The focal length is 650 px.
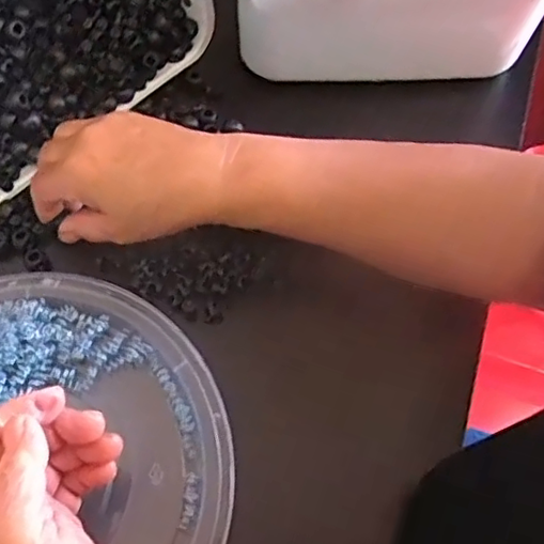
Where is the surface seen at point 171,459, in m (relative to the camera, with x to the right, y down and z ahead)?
(-0.057, 0.105, 0.368)

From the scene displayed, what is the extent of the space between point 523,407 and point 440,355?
0.385 m

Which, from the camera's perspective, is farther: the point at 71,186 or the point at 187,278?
the point at 187,278

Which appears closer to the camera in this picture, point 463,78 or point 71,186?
point 71,186

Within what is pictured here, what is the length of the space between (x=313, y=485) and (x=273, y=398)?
0.207 ft

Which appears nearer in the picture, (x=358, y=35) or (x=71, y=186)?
(x=71, y=186)

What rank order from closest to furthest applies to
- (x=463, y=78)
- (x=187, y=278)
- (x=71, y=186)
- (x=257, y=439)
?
(x=71, y=186) < (x=187, y=278) < (x=257, y=439) < (x=463, y=78)

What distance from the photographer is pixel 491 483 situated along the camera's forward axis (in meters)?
0.451

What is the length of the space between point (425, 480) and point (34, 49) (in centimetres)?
39.4

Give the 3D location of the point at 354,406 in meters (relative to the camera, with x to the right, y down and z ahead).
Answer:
(0.053, 0.090, 0.458)

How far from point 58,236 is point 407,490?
0.286 metres

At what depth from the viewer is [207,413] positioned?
0.372m

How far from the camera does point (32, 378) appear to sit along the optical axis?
377 mm

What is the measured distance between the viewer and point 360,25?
0.448m

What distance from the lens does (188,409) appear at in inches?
14.71

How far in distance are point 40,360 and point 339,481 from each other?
215 mm

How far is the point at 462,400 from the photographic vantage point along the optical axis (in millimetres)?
447

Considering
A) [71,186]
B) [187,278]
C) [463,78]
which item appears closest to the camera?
[71,186]

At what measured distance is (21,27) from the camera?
1.379 ft

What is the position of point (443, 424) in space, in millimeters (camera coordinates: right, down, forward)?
(108, 98, 449)

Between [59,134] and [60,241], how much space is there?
2.82 inches

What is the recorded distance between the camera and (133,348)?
0.390m

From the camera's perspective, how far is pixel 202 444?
366 millimetres
